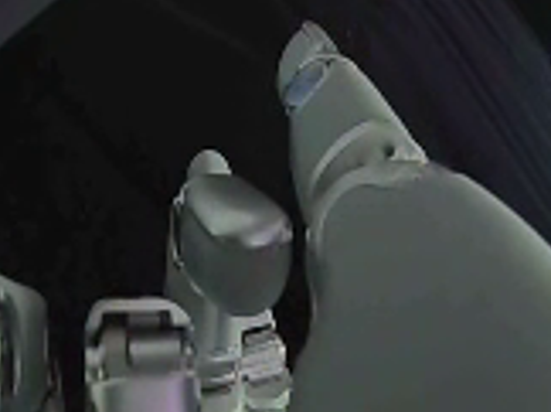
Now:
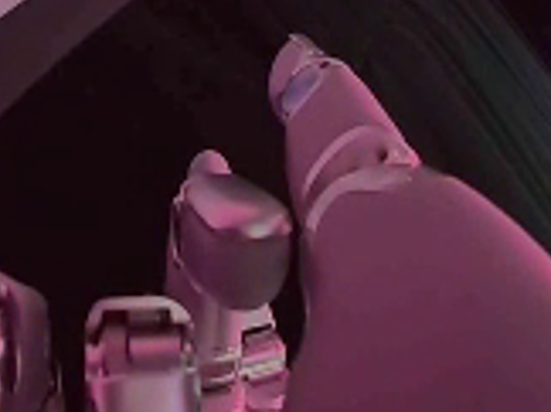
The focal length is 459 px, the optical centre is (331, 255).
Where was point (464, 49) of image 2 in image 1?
[459, 21]
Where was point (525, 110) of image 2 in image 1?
[519, 86]
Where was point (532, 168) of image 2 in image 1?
[525, 143]
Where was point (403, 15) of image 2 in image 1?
out of view
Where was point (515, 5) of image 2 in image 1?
out of view
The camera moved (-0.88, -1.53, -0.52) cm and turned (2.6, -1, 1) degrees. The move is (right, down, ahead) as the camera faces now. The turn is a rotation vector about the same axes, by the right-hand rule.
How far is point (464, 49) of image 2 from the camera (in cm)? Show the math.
Match in image 1: (459, 21)
Lens distortion: too large to triangulate
Depth ≈ 181.2 cm
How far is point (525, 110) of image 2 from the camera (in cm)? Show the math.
Match in image 1: (519, 86)
Lens distortion: too large to triangulate
Depth ≈ 204.0 cm
